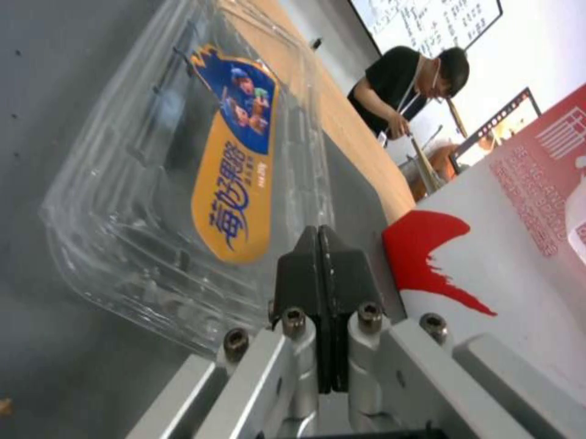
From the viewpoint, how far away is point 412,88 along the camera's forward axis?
6.175ft

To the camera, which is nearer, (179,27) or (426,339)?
(426,339)

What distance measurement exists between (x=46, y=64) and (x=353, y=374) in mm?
159

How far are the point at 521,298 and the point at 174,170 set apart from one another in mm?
297

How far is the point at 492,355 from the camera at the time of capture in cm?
7.8

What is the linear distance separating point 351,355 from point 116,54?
0.172 m

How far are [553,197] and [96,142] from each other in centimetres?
35.2

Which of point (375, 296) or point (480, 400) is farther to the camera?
point (375, 296)

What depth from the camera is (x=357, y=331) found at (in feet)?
0.307

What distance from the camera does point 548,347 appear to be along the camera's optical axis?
241mm

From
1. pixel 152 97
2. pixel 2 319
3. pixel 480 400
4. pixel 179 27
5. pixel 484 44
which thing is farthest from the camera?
pixel 484 44

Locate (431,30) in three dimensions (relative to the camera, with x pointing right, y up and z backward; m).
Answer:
(1.206, 1.253, -2.556)

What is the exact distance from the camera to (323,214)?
299mm

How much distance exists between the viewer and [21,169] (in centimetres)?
10.4

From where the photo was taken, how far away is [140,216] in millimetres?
144

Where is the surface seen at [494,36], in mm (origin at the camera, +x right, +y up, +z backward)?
(1751, 1213, -2548)

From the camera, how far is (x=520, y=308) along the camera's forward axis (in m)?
0.261

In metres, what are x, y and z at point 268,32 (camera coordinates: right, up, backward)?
(-0.036, 0.204, -0.423)

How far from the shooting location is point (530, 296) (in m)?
0.258

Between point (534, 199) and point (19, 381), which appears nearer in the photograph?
point (19, 381)

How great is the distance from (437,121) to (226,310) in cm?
309.3

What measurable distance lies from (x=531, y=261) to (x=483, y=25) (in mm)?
3042

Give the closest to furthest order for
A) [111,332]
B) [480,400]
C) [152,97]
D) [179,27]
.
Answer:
1. [480,400]
2. [111,332]
3. [152,97]
4. [179,27]
